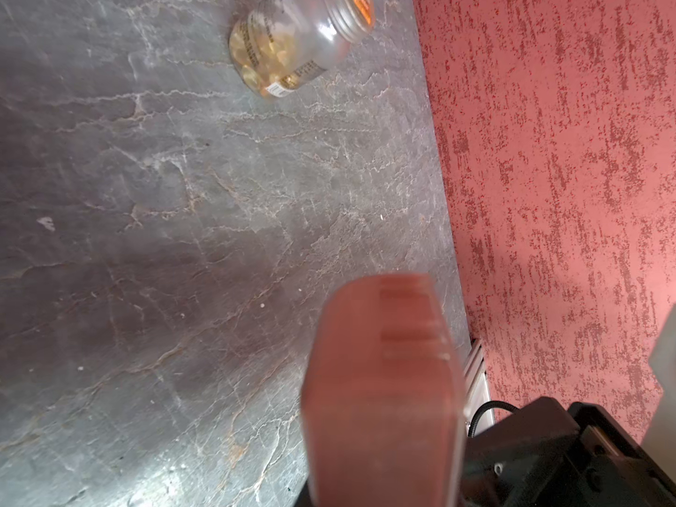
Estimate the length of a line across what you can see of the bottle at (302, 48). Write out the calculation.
Physical size ~ 8.5 cm
Edges: (229, 48), (349, 48)
Size in the image = 349 - 229 = 120 px
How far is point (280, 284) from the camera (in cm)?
23.8
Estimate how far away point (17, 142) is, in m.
0.128
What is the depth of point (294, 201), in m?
0.260
